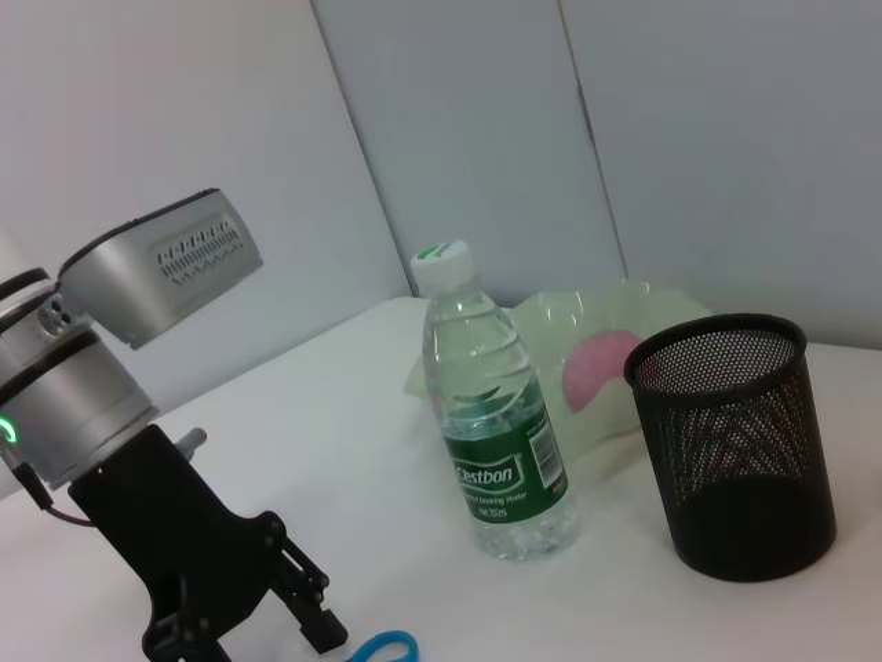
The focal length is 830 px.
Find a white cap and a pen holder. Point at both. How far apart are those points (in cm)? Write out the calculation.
White cap: pixel (443, 268), depth ≈ 41.5 cm
Pen holder: pixel (776, 495), depth ≈ 38.0 cm
Gap across the image ≈ 18.4 cm
Depth gap = 41.5 − 38.0 = 3.5 cm
Total distance = √(gap across the image² + depth gap²) = √(18.4² + 3.5²) = 18.7 cm
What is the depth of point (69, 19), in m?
0.804
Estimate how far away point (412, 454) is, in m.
0.628
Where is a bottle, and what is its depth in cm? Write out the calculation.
Position in the image: (483, 385)
Opposite edges: (437, 245), (538, 556)
Apparent span = √((538 − 437)² + (556 − 245)²) = 327 px
Real span ≈ 18.0 cm
Depth = focal length × real span / apparent span = 830 × 18.0 / 327 = 45.7 cm
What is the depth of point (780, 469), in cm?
37.7
